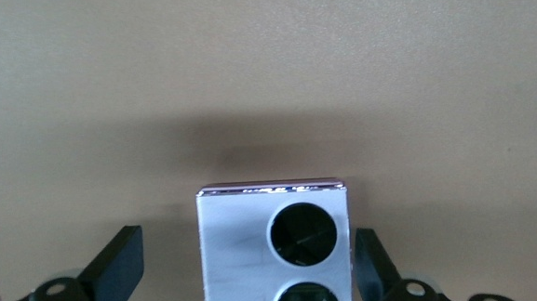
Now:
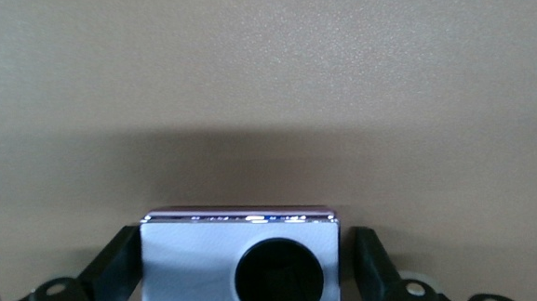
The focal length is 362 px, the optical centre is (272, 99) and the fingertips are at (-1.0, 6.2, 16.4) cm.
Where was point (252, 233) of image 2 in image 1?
[281, 200]
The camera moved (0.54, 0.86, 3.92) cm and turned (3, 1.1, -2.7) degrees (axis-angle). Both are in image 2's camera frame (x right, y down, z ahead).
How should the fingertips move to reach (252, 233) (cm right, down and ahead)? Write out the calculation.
Same point in image 1: (281, 200)
Lens distortion: small
Without the rotation = (281, 200) rotated by (-3, -1.1, 2.7) degrees = (269, 221)
Disparity in x = 269 − 252 = 17 px
Pixels from centre = 269 − 272 = -3 px
Depth = (focal length × move right − pixels from centre × move ahead) / disparity = (362 × 0.54 − (-3) × 3.92) / 17 = (195.48 − (-11.76)) / 17 = 207.24 / 17 = 12.2 cm
Right of the camera = (x − centre x) × depth / focal length = (252 − 272) × 12.2 / 362 = -0.7 cm
Down from the camera = (y − centre y) × depth / focal length = (233 − 99) × 12.2 / 362 = 4.5 cm
Offset = (right, down, depth) − fingertips = (-0.7, 4.5, 12.2) − (-1.0, 6.2, 16.4) = (0.3, -1.7, -4.2) cm
Between the fingers? no
